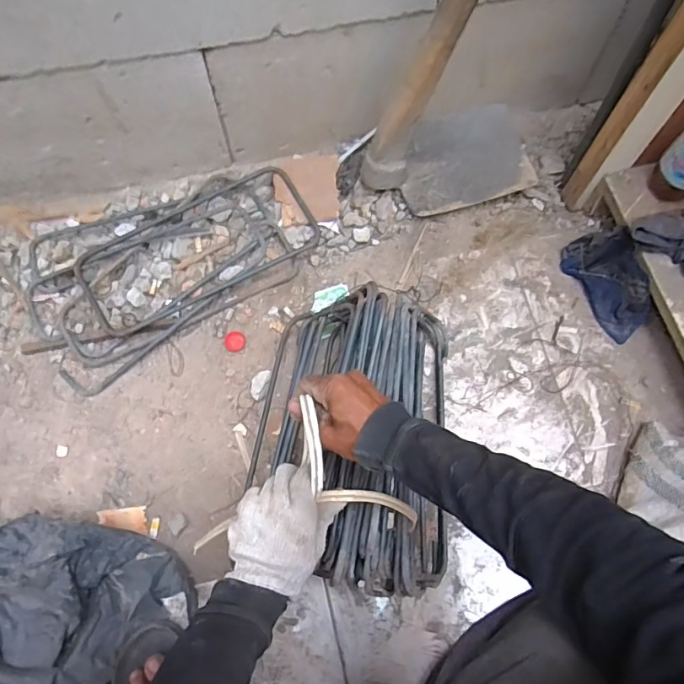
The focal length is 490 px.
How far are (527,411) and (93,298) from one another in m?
0.665

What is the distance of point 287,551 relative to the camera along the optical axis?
0.429 m

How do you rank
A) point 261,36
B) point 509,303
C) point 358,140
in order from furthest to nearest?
point 358,140
point 509,303
point 261,36

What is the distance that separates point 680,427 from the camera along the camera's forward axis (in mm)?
689

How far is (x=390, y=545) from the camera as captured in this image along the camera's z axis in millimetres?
539

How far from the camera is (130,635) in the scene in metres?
0.574

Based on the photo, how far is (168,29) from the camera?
2.145 ft

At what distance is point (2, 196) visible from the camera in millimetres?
805

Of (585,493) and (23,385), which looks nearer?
(585,493)

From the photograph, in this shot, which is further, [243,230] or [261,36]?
[243,230]

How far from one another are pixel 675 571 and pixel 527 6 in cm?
75.7

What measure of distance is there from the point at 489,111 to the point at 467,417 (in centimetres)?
49.9

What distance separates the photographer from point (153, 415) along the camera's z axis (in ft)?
2.306

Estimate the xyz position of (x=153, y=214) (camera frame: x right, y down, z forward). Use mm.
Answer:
(-300, -193, 827)

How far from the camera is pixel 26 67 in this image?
25.53 inches

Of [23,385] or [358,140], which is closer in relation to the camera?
[23,385]

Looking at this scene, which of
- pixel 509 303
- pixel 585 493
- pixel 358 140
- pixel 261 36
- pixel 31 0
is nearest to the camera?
pixel 585 493

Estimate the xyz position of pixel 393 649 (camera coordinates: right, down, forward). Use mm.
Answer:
(67, 401, 580)

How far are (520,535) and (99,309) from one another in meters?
0.670

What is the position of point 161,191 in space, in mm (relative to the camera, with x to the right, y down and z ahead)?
(-292, -233, 843)

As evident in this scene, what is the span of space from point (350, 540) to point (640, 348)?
1.738ft

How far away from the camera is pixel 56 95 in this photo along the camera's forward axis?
0.690 metres

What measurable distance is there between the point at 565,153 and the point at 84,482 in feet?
3.075
